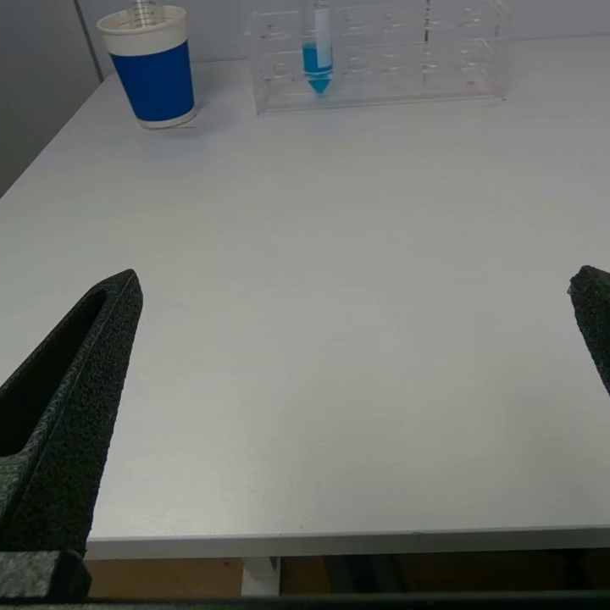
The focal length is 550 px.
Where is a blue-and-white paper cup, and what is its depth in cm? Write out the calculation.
Pixel: (150, 49)
Edge pixels: (117, 72), (189, 63)
Apparent size = √((189 − 117)² + (72 − 63)²) = 73 px
Physical size ≈ 6.3 cm
Depth = focal length × physical size / apparent size = 550 × 6.3 / 73 = 47.5 cm
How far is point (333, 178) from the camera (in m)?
0.42
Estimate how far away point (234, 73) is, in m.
0.62
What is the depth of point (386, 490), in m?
0.23
